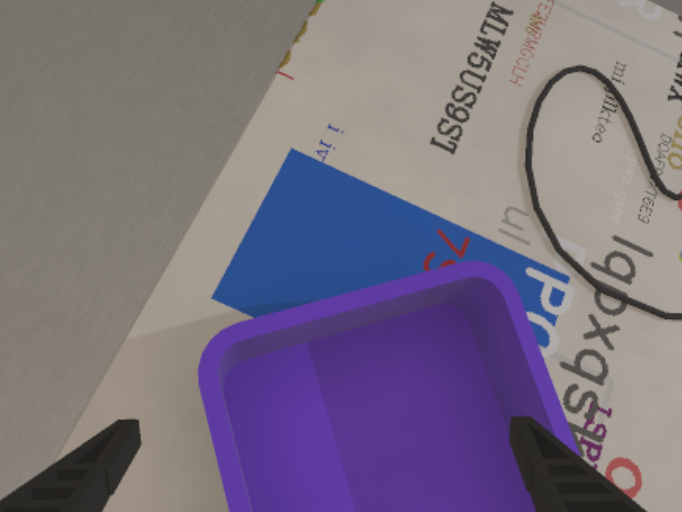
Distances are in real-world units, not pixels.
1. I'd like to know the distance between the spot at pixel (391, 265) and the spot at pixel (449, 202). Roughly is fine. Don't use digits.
five centimetres
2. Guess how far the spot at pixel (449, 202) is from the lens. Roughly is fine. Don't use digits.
thirty-seven centimetres
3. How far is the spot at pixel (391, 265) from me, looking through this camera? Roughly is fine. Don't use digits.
thirty-five centimetres
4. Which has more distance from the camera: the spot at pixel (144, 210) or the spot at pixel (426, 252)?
the spot at pixel (144, 210)
